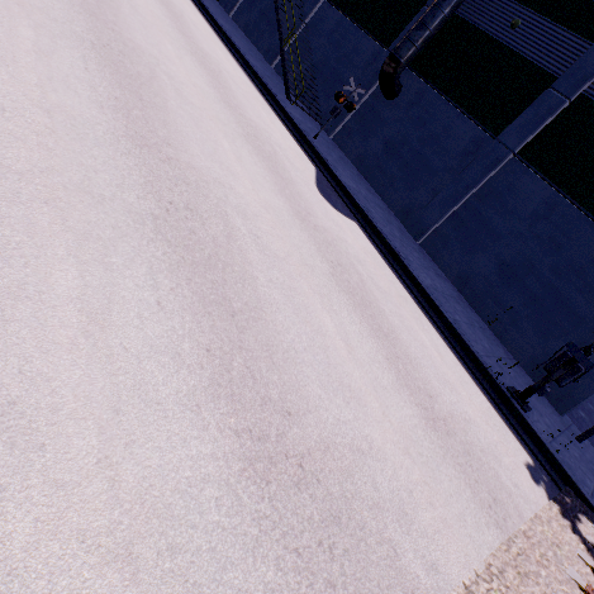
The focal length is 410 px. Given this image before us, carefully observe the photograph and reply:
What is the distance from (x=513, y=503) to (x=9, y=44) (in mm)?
9969

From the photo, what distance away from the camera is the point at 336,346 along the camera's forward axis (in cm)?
603

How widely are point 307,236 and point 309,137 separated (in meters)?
9.09

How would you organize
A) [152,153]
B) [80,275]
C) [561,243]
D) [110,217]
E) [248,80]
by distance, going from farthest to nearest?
[248,80]
[561,243]
[152,153]
[110,217]
[80,275]

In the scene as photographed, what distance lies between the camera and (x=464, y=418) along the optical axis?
24.6ft

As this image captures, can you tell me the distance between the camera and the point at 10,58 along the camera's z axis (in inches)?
212

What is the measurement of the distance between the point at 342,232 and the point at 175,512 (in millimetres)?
8524

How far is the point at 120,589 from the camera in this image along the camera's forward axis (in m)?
2.46

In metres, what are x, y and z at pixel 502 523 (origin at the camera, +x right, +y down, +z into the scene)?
(2.95, 3.21, 5.77)

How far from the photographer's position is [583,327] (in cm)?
1227

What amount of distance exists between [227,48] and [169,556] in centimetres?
2126

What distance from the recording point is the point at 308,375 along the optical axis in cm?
505

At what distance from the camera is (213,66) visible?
13852 mm

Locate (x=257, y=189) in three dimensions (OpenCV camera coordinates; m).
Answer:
(-0.78, -2.26, 8.37)

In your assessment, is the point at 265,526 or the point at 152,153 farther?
the point at 152,153

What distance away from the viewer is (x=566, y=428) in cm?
1163

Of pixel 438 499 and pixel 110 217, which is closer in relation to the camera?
pixel 110 217

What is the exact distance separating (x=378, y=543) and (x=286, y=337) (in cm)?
243

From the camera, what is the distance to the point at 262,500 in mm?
3434

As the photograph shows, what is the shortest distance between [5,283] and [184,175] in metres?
3.75

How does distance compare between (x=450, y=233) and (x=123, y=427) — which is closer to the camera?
(x=123, y=427)

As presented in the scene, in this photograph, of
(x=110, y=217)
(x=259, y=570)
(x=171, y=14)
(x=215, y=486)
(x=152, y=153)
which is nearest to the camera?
(x=259, y=570)

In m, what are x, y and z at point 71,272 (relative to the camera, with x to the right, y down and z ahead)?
(-1.92, -0.23, 3.71)
